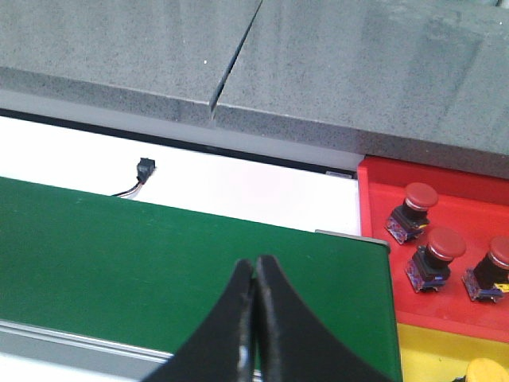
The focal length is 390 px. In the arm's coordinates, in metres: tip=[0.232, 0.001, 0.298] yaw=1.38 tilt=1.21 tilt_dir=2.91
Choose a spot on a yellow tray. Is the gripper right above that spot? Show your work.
Yellow tray: at (435, 356)
Where the gripper would land: below the picture
Gap right in the picture ≈ 0.203 m
Gap up in the picture ≈ 0.117 m
Picture right, in the arm's axes = (cos(yaw), sin(yaw)) = (cos(1.38), sin(1.38)) = (0.190, 0.982)
Picture up, in the arm's axes = (-sin(yaw), cos(yaw)) = (-0.982, 0.190)
Move = gap right * picture right + gap up * picture up = 0.203 * (0.190, 0.982) + 0.117 * (-0.982, 0.190) = (-0.076, 0.222) m
Goal = tip + move = (0.232, 0.001) + (-0.076, 0.222) = (0.156, 0.223) m
Length of the move = sqrt((-0.076)^2 + 0.222^2) = 0.235 m
Lined up (within 0.02 m)? 0.235 >= 0.02, so no
